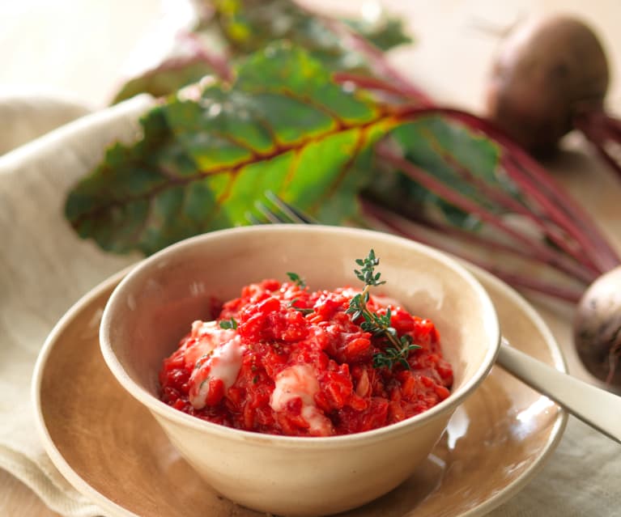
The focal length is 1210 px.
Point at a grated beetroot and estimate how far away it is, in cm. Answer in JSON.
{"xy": [303, 365], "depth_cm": 37.2}
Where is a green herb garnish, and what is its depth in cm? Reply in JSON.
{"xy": [378, 319], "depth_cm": 38.5}
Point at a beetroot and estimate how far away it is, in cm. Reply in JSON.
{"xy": [546, 81], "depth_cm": 60.3}
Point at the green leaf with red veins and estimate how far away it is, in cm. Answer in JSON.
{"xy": [233, 156], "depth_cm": 52.6}
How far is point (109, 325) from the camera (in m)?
0.380
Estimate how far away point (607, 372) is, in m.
0.453
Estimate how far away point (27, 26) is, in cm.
77.8
